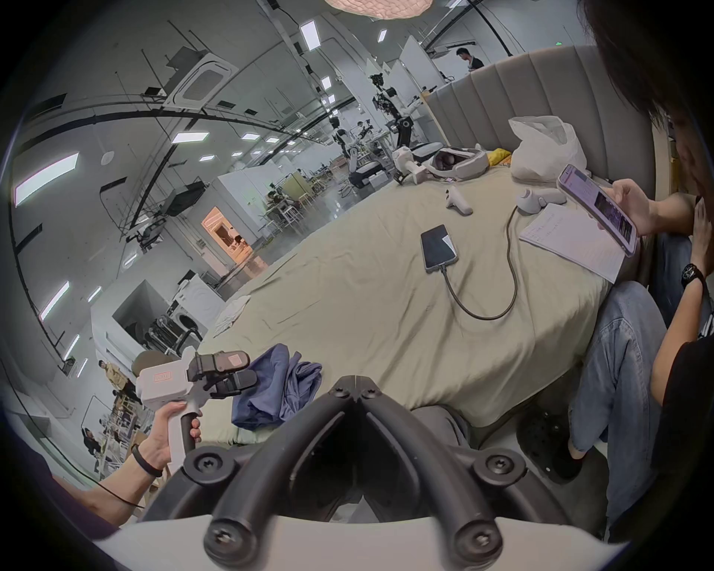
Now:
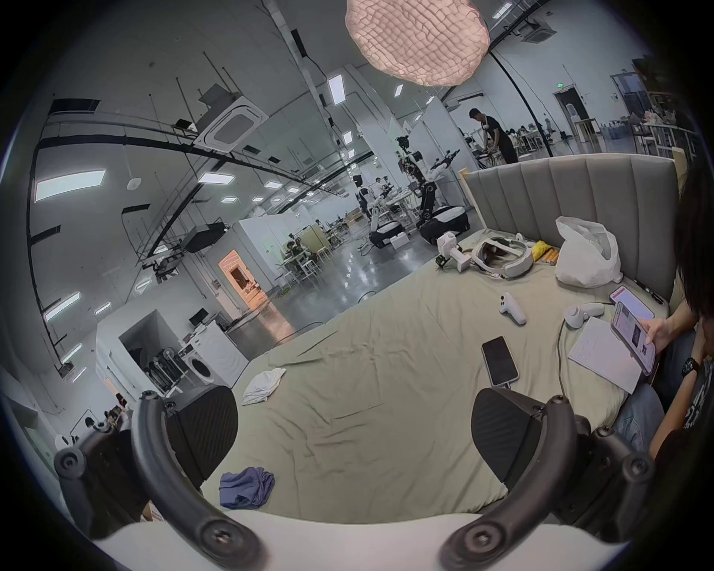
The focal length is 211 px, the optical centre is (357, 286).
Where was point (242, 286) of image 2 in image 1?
[228, 243]
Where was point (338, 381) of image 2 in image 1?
[288, 291]
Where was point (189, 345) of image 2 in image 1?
[174, 301]
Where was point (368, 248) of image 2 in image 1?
[349, 190]
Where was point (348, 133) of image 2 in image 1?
[326, 78]
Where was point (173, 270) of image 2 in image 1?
[157, 238]
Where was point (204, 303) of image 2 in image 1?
[191, 265]
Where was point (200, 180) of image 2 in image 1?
[173, 141]
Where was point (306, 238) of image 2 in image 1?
[288, 186]
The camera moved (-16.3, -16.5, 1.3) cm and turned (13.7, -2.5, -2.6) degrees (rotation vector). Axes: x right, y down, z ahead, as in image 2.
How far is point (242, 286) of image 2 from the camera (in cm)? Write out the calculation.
Match in image 1: (228, 243)
Lens distortion: too large to triangulate
Depth ~ 712.0 cm
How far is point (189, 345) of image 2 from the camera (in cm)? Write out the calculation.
Match in image 1: (174, 301)
Lens distortion: too large to triangulate
Depth ~ 209.1 cm
